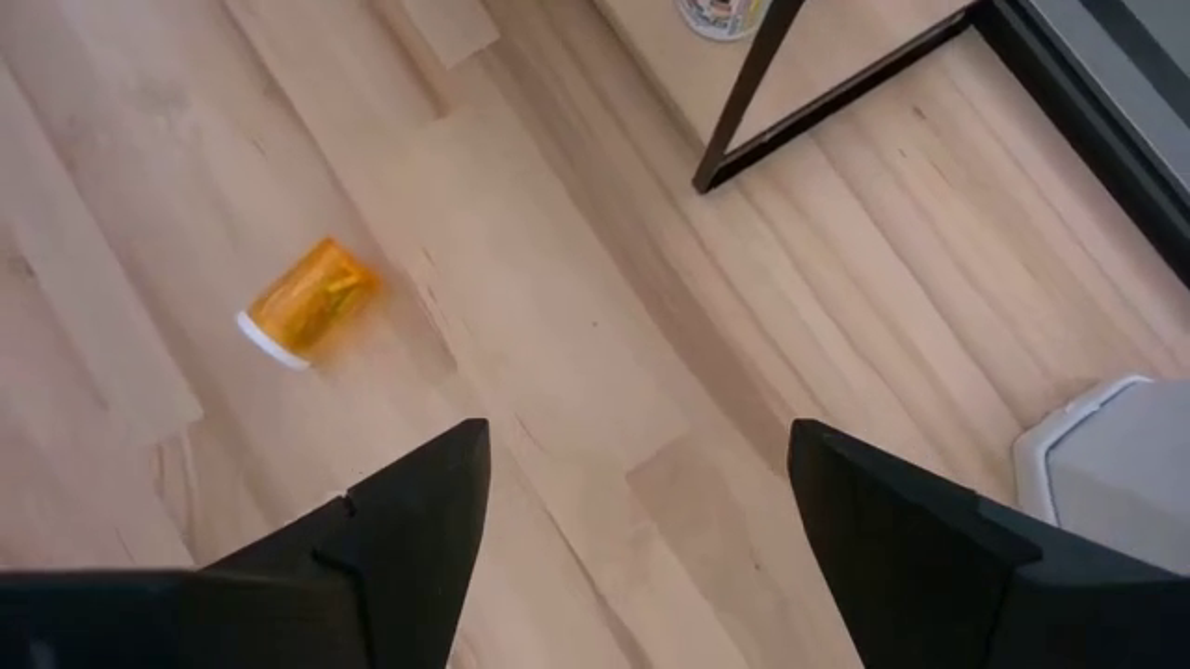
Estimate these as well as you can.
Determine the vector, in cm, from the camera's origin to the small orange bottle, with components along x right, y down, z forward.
(-14.6, -2.8, 33.0)
